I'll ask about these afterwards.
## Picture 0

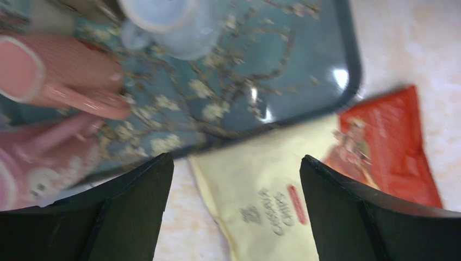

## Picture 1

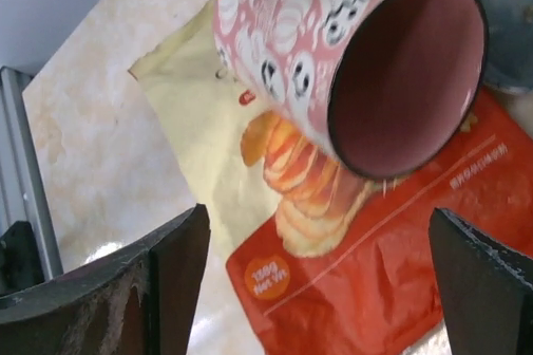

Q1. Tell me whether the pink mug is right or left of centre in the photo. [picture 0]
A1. Left

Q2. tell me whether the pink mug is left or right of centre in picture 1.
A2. Right

